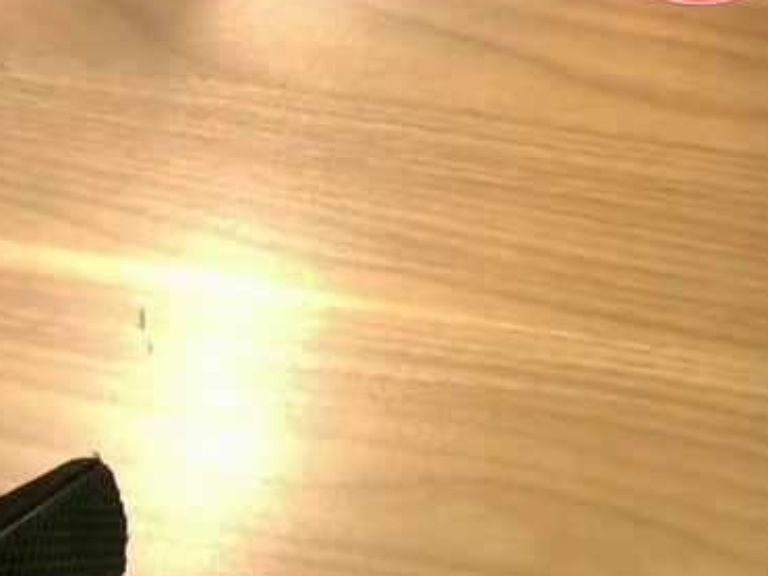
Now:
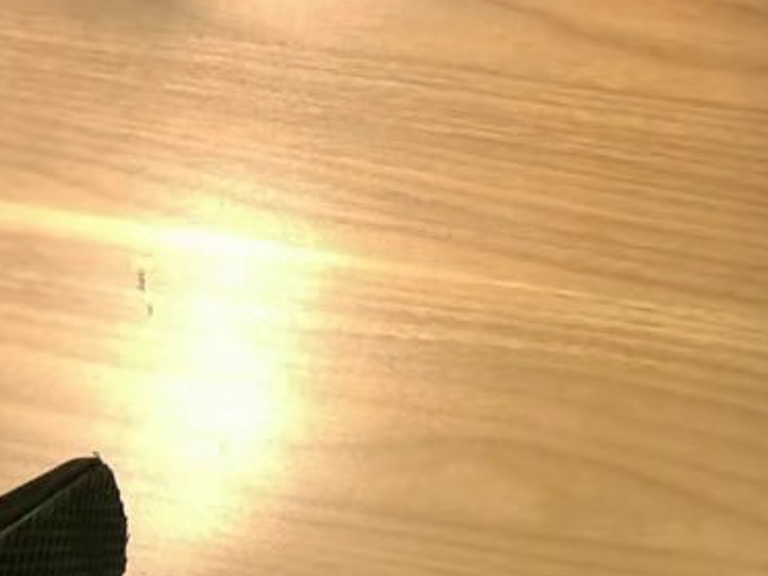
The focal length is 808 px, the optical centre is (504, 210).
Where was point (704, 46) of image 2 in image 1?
[697, 93]
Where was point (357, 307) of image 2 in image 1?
[355, 348]
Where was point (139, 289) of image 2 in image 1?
[140, 327]
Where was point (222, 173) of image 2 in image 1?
[223, 213]
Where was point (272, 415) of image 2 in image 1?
[269, 454]
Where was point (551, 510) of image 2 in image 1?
[547, 551]
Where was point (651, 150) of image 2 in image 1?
[645, 193]
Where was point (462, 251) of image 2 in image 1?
[459, 292]
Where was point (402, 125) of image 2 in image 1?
[401, 168]
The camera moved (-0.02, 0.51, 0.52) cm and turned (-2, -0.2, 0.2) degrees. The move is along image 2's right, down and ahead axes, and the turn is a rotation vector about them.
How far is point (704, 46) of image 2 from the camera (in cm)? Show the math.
Match in image 1: (697, 93)
Lens distortion: small
Corrected for the turn = (697, 93) rotated by (2, 0.2, -0.2) degrees = (701, 63)
Disparity in y = 63 − 46 = 17 px
Pixels from centre = 63 − 210 = -147 px
Depth = (focal length × move down − pixels from centre × move ahead) ÷ disparity = (808 × 0.51 − (-147) × 0.52) ÷ 17 = (412.08 − (-76.44)) ÷ 17 = 488.52 ÷ 17 = 28.7 cm
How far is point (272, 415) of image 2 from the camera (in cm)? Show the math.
Match in image 1: (269, 454)
Lens distortion: small
Corrected for the turn = (269, 454) rotated by (2, 0.2, -0.2) degrees = (275, 424)
Disparity in y = 424 − 415 = 9 px, too small to triangulate
Depth by eye ≈ 30.8 cm
